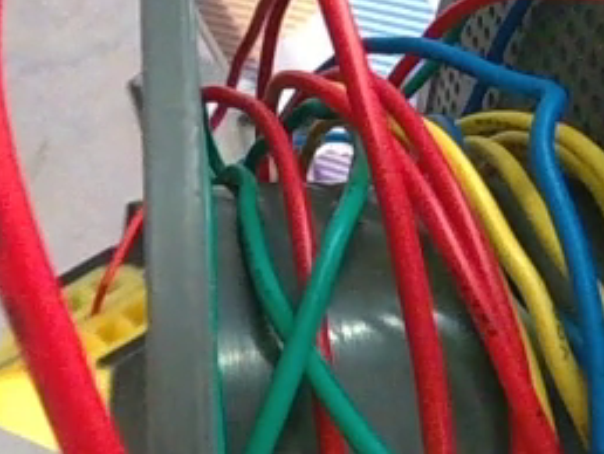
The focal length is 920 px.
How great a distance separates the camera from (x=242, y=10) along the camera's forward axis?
2.972ft

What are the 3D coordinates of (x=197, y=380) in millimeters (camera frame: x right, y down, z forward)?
(-8, 12, 69)

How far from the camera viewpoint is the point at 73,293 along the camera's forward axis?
295 millimetres

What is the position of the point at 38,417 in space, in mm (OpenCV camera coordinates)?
(-78, 57, 266)

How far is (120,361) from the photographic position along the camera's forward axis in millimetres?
264

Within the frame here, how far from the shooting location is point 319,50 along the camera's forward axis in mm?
867

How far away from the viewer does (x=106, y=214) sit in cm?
63.8

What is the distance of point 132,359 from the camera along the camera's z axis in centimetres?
26.4

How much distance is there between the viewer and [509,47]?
0.186 metres

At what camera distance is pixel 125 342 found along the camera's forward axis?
0.268m

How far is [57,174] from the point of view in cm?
61.9

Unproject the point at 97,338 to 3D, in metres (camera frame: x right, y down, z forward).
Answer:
(-0.062, 0.033, 0.272)
